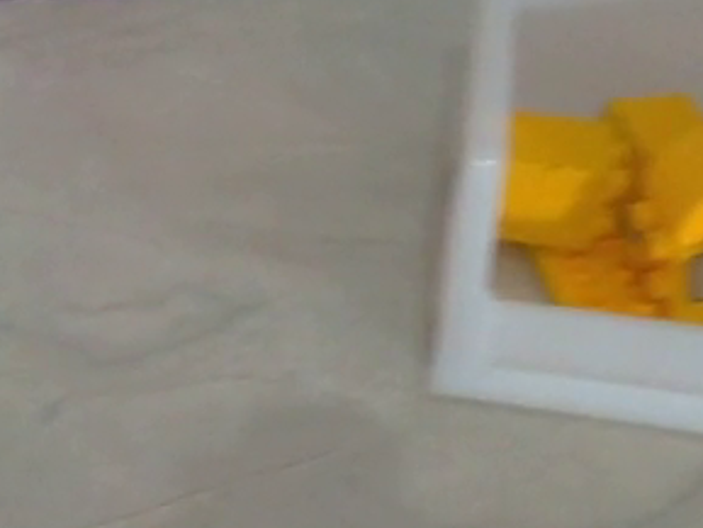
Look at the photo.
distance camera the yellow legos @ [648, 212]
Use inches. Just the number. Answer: 12.8
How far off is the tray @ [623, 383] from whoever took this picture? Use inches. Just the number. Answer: 10.8
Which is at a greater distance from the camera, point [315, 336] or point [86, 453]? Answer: point [315, 336]
